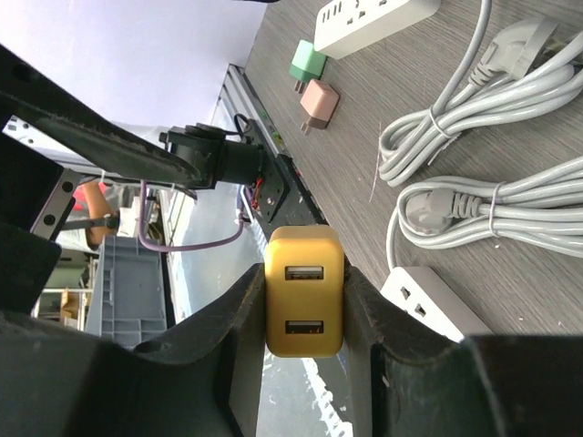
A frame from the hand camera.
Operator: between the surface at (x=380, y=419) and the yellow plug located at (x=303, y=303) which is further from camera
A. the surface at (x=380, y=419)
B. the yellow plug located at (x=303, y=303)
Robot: B.
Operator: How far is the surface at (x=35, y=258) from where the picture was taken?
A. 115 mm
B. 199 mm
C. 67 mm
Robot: B.
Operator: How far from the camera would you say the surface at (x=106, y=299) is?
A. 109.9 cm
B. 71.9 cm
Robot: A.
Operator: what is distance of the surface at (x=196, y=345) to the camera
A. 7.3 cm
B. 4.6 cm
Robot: A.
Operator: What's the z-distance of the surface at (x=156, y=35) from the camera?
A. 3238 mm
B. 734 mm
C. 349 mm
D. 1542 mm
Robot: B.
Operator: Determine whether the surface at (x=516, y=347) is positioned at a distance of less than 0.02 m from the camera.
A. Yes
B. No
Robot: B.
